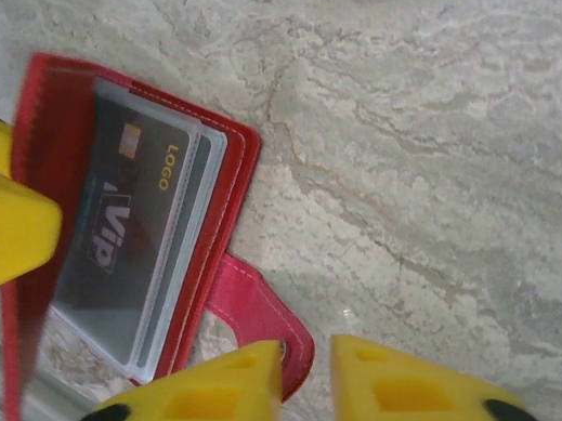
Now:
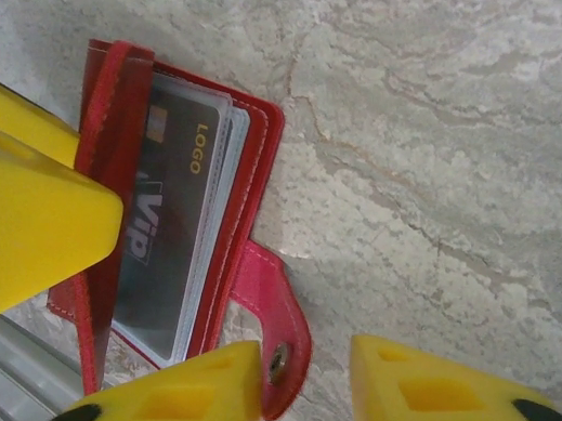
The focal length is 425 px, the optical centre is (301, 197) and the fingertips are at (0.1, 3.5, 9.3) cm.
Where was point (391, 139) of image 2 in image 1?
[360, 163]
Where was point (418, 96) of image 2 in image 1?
[384, 127]
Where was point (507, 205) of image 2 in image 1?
[460, 224]
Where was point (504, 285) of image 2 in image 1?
[457, 296]
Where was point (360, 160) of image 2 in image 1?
[331, 182]
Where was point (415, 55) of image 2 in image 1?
[382, 91]
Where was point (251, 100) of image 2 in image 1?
[230, 123]
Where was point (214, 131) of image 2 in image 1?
[184, 152]
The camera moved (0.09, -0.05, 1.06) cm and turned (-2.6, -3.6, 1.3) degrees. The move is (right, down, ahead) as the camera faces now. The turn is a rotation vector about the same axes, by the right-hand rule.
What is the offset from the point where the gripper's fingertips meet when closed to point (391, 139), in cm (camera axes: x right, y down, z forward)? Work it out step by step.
Match in image 1: (360, 163)
Lens distortion: small
With the camera's turn undone = (360, 163) rotated by (2.6, 3.6, -1.3) degrees = (387, 141)
Shift in x = 387 - 391 = -4 px, too small to triangulate
Depth by eye ≈ 10.8 cm
Right of the camera = (x - centre x) × depth / focal length = (391 - 301) × 10.8 / 425 = 2.3 cm
Down from the camera = (y - centre y) × depth / focal length = (139 - 197) × 10.8 / 425 = -1.5 cm
Offset = (right, down, depth) - fingertips = (2.3, -1.5, 10.8) - (0.1, 3.5, 9.3) = (2.2, -5.0, 1.5) cm
Between the fingers? no
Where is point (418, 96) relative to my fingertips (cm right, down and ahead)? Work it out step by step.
Match in image 1: (384, 127)
Lens distortion: small
With the camera's turn undone = (384, 127) rotated by (2.6, 3.6, -1.3) degrees = (411, 104)
Shift in y = 104 - 96 = 8 px, too small to triangulate
Depth by eye ≈ 10.3 cm
Right of the camera = (x - centre x) × depth / focal length = (418 - 301) × 10.3 / 425 = 2.8 cm
Down from the camera = (y - centre y) × depth / focal length = (96 - 197) × 10.3 / 425 = -2.4 cm
Offset = (right, down, depth) - fingertips = (2.8, -2.4, 10.3) - (0.1, 3.5, 9.3) = (2.7, -5.9, 1.0) cm
Between the fingers? no
